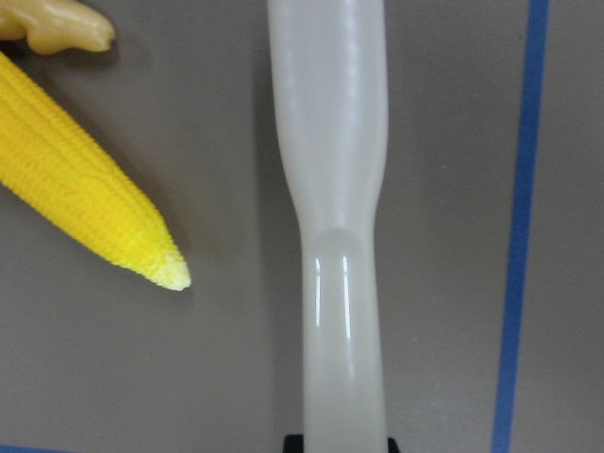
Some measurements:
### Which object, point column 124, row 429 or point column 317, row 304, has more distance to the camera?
point column 124, row 429

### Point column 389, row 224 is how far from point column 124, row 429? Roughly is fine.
216 millimeters

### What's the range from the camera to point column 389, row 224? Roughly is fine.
250 millimeters

